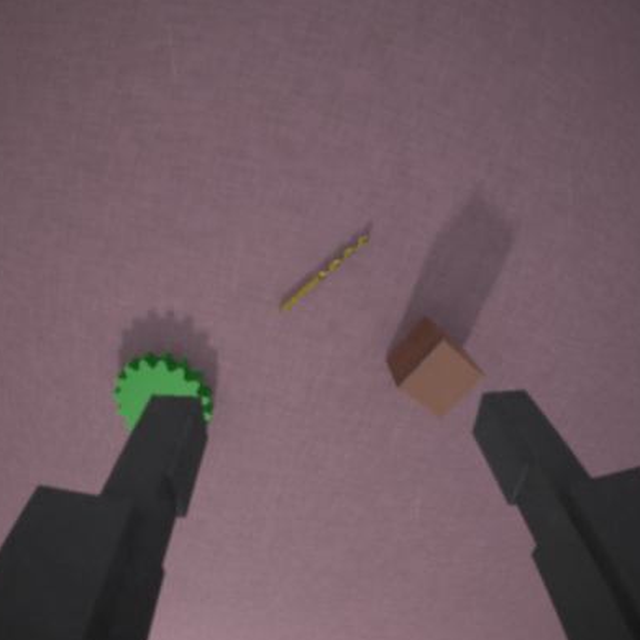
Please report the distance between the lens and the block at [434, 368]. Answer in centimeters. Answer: around 15.5 centimeters
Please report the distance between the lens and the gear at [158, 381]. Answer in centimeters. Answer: around 17.1 centimeters
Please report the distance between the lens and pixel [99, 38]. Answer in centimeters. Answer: around 12.3 centimeters
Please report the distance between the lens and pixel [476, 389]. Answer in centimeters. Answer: around 19.3 centimeters
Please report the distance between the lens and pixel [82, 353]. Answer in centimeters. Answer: around 17.5 centimeters
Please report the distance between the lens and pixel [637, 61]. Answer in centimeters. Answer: around 13.2 centimeters
